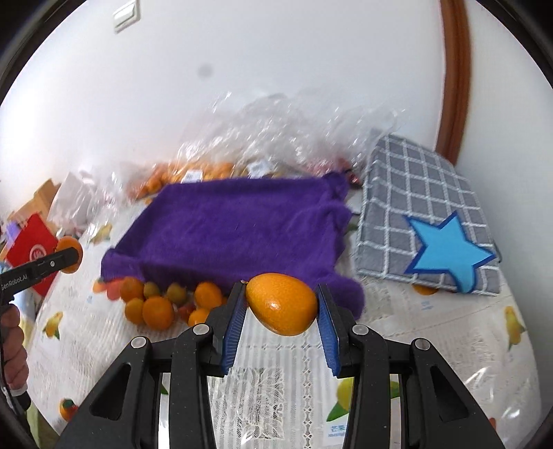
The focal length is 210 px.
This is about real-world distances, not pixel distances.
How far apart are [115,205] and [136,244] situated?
0.191 metres

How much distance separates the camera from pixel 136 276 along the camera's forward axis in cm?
26.1

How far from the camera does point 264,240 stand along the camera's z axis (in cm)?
30.2

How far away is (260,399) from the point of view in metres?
0.153

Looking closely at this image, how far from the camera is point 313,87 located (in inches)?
15.42

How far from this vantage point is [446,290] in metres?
0.205

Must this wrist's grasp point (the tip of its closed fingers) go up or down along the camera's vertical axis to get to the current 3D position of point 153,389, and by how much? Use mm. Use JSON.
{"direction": "down", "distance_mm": 17}

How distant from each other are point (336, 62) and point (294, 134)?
20.7 cm

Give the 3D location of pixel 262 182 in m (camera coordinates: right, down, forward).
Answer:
(-0.031, -0.092, 0.372)

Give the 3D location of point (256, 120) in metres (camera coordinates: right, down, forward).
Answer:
(-0.051, -0.248, 0.417)

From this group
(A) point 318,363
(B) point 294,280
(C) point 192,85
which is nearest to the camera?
(B) point 294,280

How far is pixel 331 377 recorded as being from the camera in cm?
16.4

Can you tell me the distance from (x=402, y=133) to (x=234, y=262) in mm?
508

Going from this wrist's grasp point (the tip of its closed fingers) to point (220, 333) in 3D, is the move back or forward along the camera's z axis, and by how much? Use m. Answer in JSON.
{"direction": "back", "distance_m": 0.057}

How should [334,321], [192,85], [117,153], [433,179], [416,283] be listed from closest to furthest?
[334,321]
[416,283]
[433,179]
[192,85]
[117,153]

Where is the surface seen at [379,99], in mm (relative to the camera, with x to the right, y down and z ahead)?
(236, -318, 391)

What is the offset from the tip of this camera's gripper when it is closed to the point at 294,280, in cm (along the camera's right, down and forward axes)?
(0.7, -1.2, -2.1)

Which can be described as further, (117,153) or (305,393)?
(117,153)

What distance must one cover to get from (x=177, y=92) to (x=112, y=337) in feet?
1.719

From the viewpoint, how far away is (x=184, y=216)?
364 millimetres

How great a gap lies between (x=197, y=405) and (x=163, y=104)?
595mm

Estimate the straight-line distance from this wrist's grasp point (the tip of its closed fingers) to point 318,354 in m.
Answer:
0.105

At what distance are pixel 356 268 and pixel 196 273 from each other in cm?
18.6

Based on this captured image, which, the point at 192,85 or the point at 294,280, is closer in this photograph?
the point at 294,280

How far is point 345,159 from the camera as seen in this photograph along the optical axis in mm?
350

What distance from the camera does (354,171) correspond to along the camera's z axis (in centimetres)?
35.3
